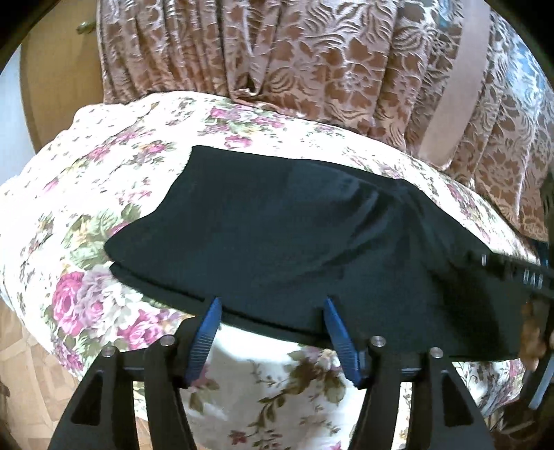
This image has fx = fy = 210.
1. Range to the black pants located at (294, 235)? In millimetres, please.
190 mm
2. How far from the camera would you say the floral bedspread located at (104, 166) is? In millimetres, please.
257 mm
3. Tell me which of the spot at (375, 202) and the spot at (215, 352) is more distant from the lens.
the spot at (375, 202)
4. Find the depth of the spot at (421, 118). In millimetres, please.
407 mm
5. Please report the distance between the lens and the spot at (225, 235). In millimetres, please.
183 mm
6. Which is nearer in depth, the spot at (312, 318) or the spot at (362, 277)?
the spot at (312, 318)
7. From the floral bedspread located at (104, 166), how far is the spot at (421, 118)? In millimetres, please.
743 mm
